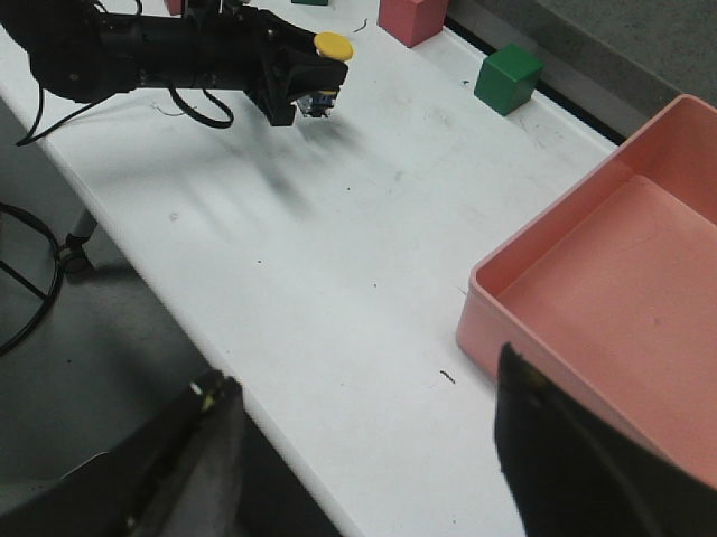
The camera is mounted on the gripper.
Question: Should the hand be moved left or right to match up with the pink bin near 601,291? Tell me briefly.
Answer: Easy: right.

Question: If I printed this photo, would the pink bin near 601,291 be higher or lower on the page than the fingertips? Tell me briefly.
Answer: The pink bin near 601,291 is higher in the photo.

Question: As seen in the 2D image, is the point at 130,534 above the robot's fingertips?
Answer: Nope.

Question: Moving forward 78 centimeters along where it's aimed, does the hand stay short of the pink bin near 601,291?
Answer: nope

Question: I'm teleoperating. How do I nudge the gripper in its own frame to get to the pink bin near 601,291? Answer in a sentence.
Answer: It's 21.4 centimeters to the right, 13.3 centimeters down and 35.7 centimeters forward in the gripper's frame.

